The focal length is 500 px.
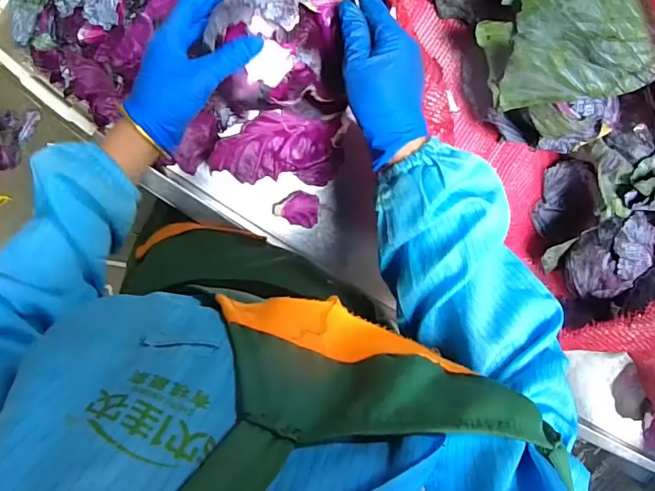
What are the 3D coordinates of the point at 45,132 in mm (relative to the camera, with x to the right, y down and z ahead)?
(-723, -276, 1106)

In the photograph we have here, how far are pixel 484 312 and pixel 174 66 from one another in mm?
298

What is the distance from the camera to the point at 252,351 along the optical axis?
0.222m

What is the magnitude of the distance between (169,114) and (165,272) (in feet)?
0.484

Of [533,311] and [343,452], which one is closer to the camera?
[343,452]

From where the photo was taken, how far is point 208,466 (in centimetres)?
17.1

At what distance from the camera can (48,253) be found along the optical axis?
318mm

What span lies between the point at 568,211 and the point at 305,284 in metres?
0.376

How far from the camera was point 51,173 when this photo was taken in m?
0.307

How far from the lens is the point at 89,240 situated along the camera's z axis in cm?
34.1

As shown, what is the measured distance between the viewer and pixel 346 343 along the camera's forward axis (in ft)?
0.848

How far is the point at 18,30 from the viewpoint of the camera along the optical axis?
31.61 inches

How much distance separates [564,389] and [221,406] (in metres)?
0.256

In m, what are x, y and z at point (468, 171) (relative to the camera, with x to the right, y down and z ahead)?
(0.108, -0.053, 0.366)

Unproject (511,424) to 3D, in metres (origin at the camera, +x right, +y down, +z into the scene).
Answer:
(0.097, 0.094, 0.232)

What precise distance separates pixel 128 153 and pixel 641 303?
22.41 inches

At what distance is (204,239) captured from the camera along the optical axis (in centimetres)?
47.0

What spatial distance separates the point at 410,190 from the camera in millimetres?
356

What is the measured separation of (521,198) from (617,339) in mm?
209
